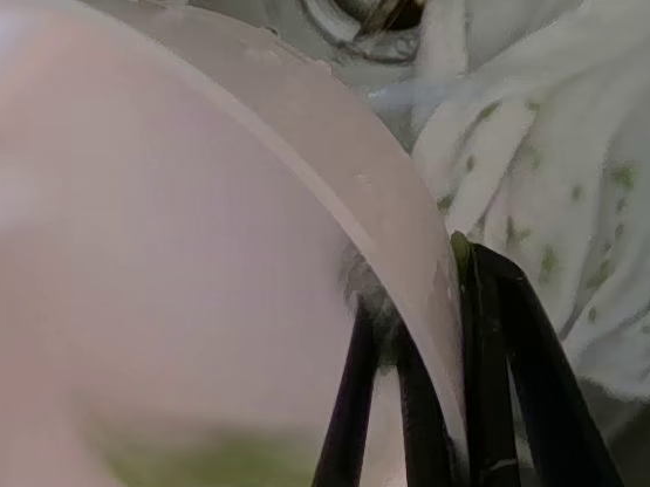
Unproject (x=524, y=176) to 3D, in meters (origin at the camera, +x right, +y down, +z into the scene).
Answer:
(0.107, -0.036, 0.400)

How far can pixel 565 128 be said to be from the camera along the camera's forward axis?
1.250 ft

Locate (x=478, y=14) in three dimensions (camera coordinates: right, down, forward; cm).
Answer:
(7.6, -11.3, 37.7)

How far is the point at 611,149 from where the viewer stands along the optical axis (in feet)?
1.228

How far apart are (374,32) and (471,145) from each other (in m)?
0.082

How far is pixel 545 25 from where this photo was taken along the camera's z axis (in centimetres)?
36.2

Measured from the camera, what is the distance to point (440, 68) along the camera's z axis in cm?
39.5

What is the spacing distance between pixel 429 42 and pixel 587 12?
0.266 feet

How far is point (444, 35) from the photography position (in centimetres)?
38.5

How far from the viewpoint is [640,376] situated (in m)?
0.415

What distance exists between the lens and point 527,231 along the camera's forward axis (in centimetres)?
41.0

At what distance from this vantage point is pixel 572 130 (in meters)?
0.380

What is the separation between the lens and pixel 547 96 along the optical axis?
1.242ft

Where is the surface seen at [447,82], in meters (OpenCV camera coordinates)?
(0.065, -0.083, 0.397)
